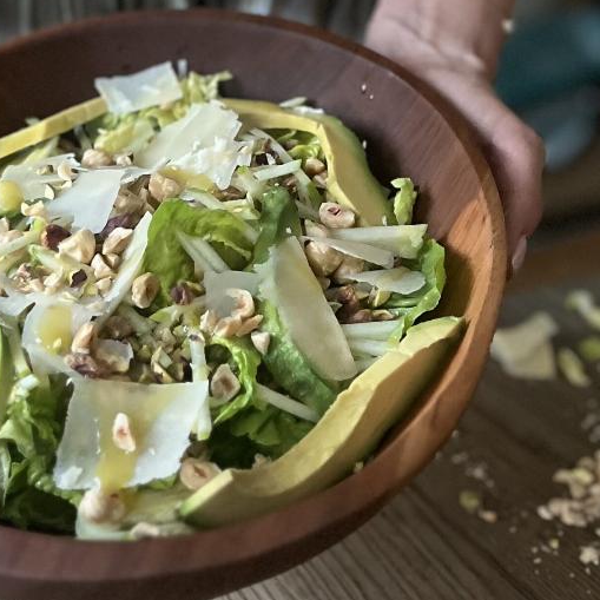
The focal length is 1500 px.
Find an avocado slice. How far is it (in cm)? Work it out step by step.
Pixel: (331, 433)
Edges: (197, 525), (461, 322)
Apparent span = √((461 - 197)² + (525 - 322)²) = 333 px
True span ≈ 12.4 cm
Depth = focal length × true span / apparent span = 1500 × 12.4 / 333 = 55.9 cm
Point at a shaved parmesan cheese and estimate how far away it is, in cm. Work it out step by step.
Pixel: (146, 426)
Edges: (53, 469), (206, 396)
Apparent span = √((206 - 53)² + (469 - 396)²) = 170 px
True span ≈ 6.5 cm
Depth = focal length × true span / apparent span = 1500 × 6.5 / 170 = 57.4 cm
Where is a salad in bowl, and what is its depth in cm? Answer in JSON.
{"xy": [140, 312], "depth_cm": 62.1}
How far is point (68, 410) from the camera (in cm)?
57.5
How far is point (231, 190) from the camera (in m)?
0.66
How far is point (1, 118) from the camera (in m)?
0.73
